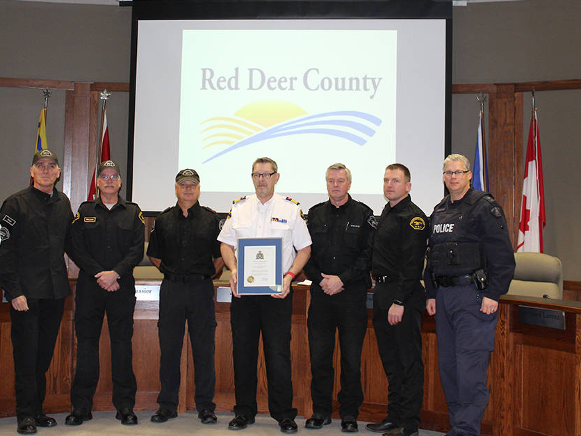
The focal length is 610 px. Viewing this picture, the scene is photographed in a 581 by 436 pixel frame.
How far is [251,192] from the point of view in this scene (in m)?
6.21

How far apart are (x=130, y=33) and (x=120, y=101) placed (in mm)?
767

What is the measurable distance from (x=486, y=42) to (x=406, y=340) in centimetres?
393

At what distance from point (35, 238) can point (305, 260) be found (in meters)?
1.80

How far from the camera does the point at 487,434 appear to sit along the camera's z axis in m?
4.04

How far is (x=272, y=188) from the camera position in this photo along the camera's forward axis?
165 inches

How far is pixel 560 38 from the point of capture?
21.1 ft

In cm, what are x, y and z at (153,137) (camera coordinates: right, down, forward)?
(-142, -83, 622)

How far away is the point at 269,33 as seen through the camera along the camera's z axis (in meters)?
6.23

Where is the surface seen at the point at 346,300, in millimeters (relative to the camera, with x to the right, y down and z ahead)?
(371, 551, 4064)

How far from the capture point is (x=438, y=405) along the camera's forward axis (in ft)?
13.9

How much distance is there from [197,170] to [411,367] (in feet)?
10.4

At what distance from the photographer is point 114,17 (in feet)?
22.0

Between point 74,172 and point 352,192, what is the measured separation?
3.06 m

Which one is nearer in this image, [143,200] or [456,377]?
[456,377]

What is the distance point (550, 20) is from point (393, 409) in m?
4.58

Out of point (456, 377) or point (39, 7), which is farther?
point (39, 7)

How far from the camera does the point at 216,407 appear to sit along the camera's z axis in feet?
15.0

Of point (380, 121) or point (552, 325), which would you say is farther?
point (380, 121)

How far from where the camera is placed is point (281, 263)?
4.00 meters

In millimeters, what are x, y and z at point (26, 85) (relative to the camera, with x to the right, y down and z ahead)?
(-2888, -1445, 6553)
